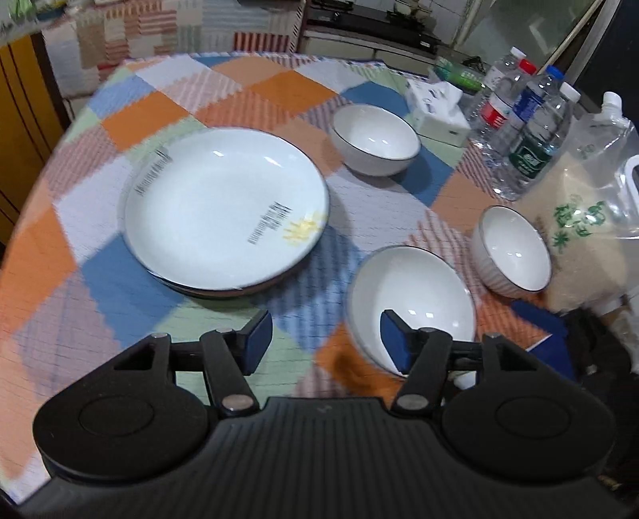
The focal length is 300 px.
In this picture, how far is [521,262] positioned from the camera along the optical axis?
331 millimetres

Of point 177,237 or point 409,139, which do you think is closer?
point 177,237

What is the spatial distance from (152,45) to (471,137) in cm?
136.1

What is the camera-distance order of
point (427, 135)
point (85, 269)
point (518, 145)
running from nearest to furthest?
point (85, 269), point (518, 145), point (427, 135)

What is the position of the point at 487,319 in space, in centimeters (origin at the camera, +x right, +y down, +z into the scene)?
(19.1, 8.5, 30.4)

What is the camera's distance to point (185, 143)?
11.57 inches

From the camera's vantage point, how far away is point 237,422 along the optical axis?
0.169 feet

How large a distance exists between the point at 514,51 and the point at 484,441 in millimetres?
633

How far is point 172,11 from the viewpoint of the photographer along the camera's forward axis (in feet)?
2.80

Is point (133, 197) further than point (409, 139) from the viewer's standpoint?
No

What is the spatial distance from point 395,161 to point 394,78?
0.40m

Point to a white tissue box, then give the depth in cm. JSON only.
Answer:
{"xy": [435, 108], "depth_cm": 44.9}

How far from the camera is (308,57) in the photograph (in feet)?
1.89

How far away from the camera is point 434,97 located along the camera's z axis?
1.523 feet

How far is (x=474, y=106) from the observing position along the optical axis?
0.52 m

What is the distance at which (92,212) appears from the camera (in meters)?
0.28

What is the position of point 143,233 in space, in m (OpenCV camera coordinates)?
(-0.164, -0.012, 0.238)

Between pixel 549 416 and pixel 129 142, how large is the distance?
48.4 cm
